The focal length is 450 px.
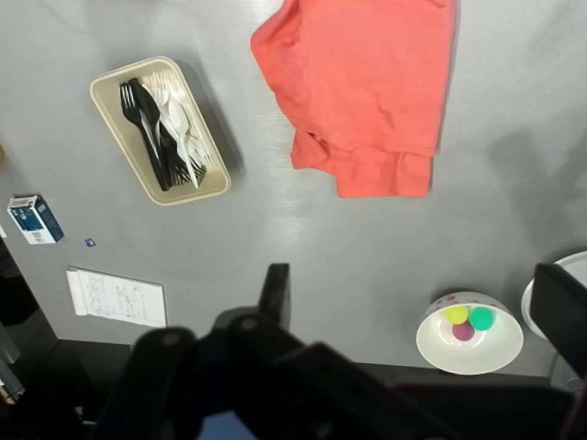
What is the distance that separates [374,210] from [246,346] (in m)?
0.646

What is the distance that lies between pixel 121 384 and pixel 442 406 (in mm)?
66

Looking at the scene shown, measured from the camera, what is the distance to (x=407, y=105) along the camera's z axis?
1.947 feet

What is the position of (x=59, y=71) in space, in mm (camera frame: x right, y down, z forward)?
(-358, -229, 716)

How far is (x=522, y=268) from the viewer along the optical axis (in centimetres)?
74.1

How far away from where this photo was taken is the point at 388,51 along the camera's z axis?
0.554 meters

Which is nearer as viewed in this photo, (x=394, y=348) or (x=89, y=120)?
(x=89, y=120)

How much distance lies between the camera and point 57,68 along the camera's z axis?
0.714m

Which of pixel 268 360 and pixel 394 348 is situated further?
pixel 394 348

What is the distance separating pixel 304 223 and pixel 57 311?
64.7 cm

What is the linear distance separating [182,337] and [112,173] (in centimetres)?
75.8

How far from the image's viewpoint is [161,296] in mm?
955

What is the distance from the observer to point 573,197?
0.652 m

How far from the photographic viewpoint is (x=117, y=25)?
0.657 metres

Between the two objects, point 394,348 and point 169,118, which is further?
point 394,348

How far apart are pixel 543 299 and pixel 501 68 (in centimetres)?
52.0

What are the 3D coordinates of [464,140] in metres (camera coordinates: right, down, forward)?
(0.248, -0.116, 0.637)

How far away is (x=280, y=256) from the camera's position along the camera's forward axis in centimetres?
83.3

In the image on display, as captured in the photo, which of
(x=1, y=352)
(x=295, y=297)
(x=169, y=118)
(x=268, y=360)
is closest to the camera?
(x=268, y=360)

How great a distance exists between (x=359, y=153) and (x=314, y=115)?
0.322ft

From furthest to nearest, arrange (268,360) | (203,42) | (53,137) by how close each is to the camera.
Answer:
(53,137) → (203,42) → (268,360)

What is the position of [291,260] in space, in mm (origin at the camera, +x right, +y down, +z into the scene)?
(-3, 74, 832)

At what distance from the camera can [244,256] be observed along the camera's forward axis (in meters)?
0.851
